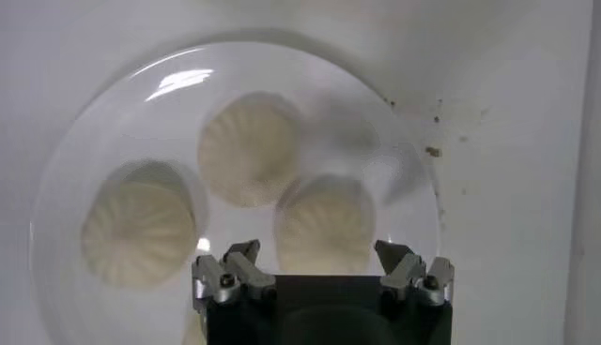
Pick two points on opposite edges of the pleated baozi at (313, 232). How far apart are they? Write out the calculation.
Actual span ~ 8.4 cm
Endpoints: (275, 232), (371, 232)
Apparent span = 371 - 275 = 96 px
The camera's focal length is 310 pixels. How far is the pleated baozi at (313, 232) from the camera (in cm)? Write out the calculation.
Depth = focal length * actual span / apparent span = 310 * 8.4 / 96 = 27.1 cm
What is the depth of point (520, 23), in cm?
28.4
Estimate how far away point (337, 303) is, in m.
0.144
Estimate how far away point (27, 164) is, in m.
0.244
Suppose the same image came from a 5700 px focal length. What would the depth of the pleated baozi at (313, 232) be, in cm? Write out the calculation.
Depth = focal length * actual span / apparent span = 5700 * 8.4 / 96 = 498.8 cm
